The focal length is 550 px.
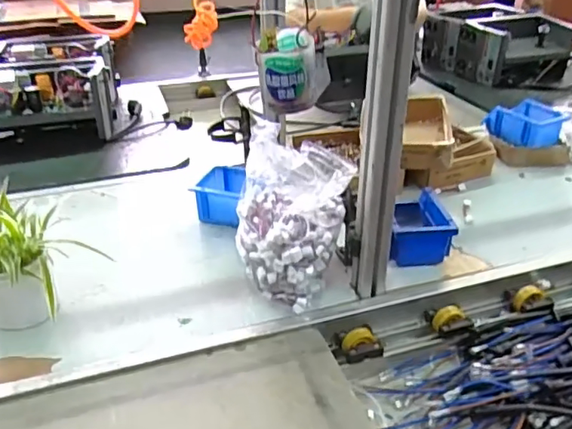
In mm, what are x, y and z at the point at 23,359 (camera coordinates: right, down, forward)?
(-342, 188, 715)

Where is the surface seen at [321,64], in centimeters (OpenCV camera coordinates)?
(8.9, -37.2, 136.3)

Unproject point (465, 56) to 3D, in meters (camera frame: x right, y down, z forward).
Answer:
(0.538, -0.475, 1.649)

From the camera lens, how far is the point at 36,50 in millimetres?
1416

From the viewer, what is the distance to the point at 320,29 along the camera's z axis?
1.38 metres

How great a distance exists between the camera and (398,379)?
30.12 inches

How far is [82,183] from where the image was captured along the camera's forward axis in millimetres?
1112

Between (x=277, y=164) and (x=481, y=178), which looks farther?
(x=481, y=178)

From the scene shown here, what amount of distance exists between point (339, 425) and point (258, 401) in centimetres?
9.9

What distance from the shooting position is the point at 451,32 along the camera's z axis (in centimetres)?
170.3

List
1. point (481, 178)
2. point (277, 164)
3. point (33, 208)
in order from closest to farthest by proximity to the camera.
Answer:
point (277, 164), point (33, 208), point (481, 178)

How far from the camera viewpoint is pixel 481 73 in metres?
1.61

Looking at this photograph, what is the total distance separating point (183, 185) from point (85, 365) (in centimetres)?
50.4

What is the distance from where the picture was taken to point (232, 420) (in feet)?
2.06

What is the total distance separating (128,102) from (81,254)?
71.5cm

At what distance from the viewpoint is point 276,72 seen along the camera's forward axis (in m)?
0.55

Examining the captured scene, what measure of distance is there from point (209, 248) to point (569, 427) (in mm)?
570

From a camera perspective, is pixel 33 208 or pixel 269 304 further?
pixel 33 208

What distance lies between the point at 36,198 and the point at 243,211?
0.46 meters

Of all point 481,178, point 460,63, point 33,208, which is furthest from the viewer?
point 460,63

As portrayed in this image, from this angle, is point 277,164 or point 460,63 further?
point 460,63

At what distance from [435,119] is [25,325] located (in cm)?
87.9

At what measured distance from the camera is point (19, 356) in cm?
72.1
